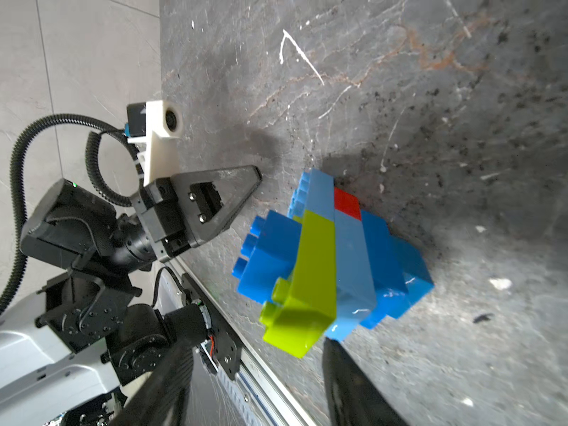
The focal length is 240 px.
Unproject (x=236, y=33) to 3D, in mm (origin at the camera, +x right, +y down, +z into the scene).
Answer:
(-53, -186, 262)

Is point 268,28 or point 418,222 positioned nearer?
point 418,222

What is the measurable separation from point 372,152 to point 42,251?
0.289m

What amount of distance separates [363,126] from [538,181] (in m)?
0.092

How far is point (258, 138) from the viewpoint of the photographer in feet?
0.849

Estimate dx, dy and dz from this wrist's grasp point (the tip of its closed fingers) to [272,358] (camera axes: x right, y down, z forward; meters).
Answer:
(-0.005, 0.112, 0.192)

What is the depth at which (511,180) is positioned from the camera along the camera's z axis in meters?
0.129

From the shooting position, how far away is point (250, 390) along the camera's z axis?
12.88 inches

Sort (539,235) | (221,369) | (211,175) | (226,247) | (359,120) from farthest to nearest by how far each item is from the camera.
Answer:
(221,369) > (226,247) > (211,175) > (359,120) > (539,235)

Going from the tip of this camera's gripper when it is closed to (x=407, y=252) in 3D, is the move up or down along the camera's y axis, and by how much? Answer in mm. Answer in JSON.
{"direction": "up", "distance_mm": 29}

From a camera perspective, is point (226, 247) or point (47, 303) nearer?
point (47, 303)

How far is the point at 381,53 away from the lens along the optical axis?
0.533 feet

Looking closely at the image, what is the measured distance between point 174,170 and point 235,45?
0.150 metres

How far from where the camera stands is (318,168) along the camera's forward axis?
8.15 inches

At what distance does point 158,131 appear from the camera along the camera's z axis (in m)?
0.216

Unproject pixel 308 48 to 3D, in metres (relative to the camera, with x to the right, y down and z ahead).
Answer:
(0.019, -0.126, 0.200)

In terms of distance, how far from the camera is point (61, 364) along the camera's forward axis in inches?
9.64

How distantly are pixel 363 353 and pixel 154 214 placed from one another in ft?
0.661

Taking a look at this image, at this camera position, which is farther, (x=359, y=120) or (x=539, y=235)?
(x=359, y=120)

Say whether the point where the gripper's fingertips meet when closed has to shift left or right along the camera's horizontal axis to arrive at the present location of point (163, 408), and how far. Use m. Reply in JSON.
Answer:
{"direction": "left", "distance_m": 0.026}

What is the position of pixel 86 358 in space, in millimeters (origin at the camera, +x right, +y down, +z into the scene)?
(-231, 158, 255)

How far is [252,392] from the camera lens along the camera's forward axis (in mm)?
324

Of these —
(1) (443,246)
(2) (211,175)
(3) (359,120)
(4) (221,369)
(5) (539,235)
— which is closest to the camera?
(5) (539,235)

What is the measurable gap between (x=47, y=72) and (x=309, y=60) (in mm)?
489

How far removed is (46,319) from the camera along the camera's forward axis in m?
0.204

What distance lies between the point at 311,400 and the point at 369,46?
0.970 ft

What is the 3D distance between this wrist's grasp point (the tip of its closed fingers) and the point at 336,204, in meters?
0.093
